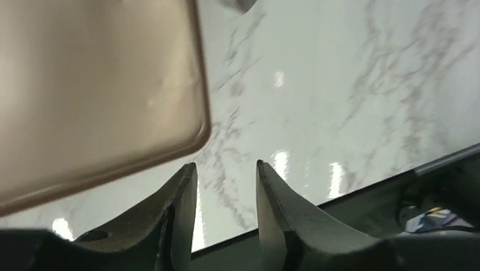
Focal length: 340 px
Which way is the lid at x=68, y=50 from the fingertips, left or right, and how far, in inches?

left: 4.0

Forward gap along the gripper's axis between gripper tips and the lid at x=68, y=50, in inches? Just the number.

3.8

